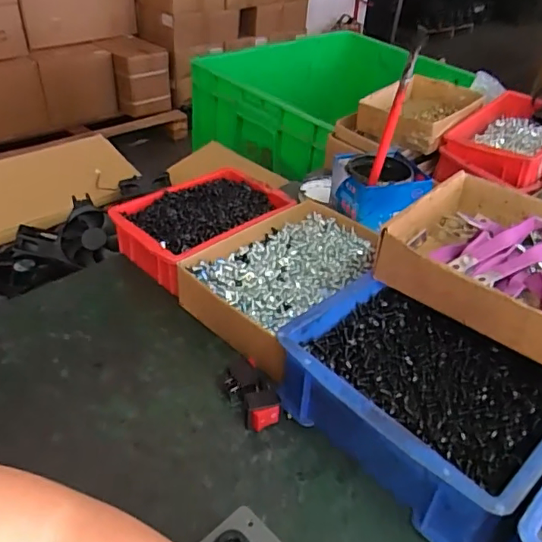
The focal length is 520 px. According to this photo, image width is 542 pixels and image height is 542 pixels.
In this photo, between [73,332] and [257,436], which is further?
[73,332]

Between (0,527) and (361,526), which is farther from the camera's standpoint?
(361,526)

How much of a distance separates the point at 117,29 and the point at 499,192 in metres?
2.448

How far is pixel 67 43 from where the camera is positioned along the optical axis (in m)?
2.436

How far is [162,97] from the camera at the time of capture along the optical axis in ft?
8.373

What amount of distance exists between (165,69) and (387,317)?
2.347 meters

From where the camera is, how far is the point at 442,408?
16.69 inches

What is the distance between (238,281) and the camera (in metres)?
0.552

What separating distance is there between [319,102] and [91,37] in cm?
146.9

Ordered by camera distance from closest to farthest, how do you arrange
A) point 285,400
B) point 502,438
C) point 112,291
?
point 502,438 < point 285,400 < point 112,291

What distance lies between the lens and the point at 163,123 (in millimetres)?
2544

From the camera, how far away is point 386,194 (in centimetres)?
61.2

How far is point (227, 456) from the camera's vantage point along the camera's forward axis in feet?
1.380

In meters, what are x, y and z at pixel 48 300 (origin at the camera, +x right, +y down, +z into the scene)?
(-0.242, 0.032, 0.562)

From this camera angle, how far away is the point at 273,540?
1.176 ft

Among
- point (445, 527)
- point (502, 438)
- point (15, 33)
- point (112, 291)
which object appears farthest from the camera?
point (15, 33)

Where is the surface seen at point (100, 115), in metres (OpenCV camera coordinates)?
(-0.833, -0.763, 2.528)

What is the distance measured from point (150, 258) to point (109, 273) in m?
0.070

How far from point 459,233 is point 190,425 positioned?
0.327 m

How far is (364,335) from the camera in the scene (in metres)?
0.467

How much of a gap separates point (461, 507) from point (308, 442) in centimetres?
13.1

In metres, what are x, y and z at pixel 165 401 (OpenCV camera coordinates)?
(-0.094, 0.117, 0.460)

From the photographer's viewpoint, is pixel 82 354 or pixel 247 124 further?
pixel 247 124
